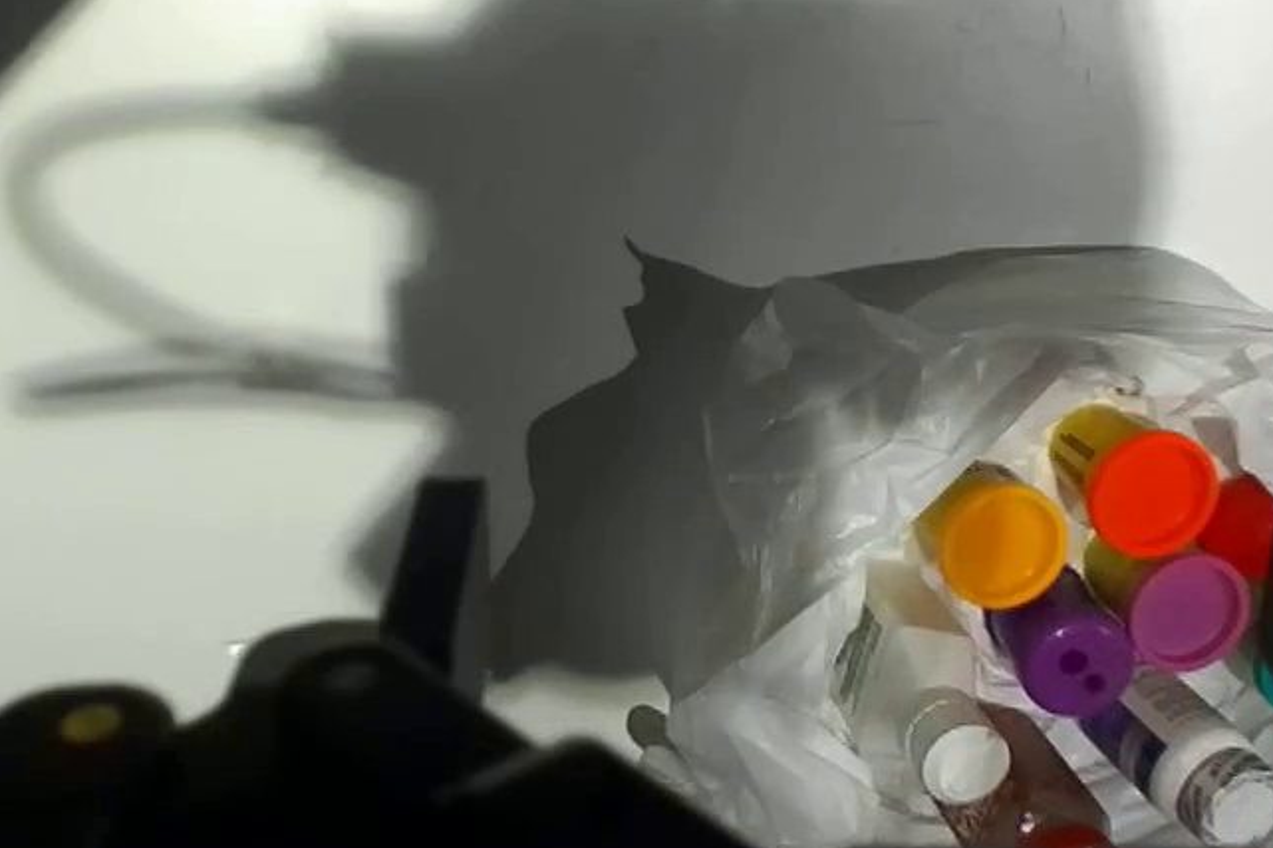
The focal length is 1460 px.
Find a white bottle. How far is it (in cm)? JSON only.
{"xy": [1162, 731], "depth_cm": 61.6}
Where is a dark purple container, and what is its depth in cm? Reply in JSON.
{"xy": [1065, 642], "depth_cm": 59.5}
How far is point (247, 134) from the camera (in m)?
0.53
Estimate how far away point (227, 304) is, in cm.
54.5
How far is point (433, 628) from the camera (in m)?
0.12
